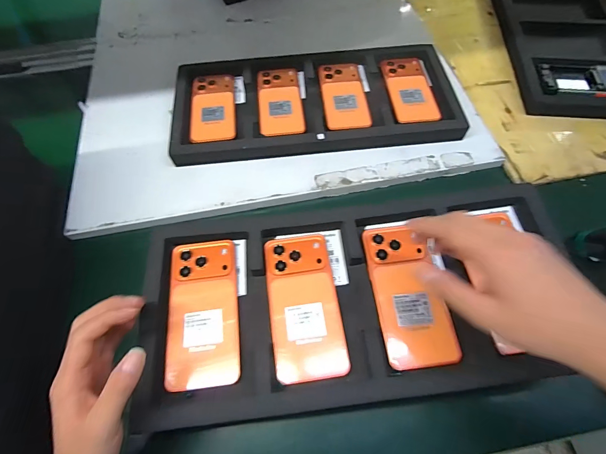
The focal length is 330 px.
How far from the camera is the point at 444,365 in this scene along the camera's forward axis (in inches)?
13.54

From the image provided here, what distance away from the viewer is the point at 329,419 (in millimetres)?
385

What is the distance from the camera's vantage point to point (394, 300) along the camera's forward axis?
14.75 inches

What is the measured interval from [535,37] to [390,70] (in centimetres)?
31.5

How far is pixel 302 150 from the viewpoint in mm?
528

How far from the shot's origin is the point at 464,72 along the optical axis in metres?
0.660

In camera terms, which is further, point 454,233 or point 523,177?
point 523,177

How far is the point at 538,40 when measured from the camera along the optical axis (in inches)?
25.45

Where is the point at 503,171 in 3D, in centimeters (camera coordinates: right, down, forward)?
(33.3, -9.1, 54.8)

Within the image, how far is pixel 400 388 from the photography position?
1.094 ft

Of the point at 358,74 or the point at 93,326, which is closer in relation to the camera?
the point at 93,326

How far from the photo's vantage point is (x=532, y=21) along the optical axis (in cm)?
67.9

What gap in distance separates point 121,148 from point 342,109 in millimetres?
387

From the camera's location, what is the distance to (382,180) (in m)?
0.523

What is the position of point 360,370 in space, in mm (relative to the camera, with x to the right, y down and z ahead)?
(60, 150, 346)

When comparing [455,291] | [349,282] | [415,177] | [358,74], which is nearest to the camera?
[455,291]

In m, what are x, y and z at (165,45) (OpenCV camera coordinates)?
(-0.290, -0.384, 0.697)

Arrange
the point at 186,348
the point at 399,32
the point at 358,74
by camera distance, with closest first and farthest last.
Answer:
the point at 186,348 < the point at 358,74 < the point at 399,32

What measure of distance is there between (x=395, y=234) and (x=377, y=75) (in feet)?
1.173

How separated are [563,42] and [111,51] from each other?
900mm

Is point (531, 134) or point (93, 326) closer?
point (93, 326)

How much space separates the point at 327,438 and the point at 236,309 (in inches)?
7.27

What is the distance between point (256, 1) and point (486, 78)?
1.737 ft
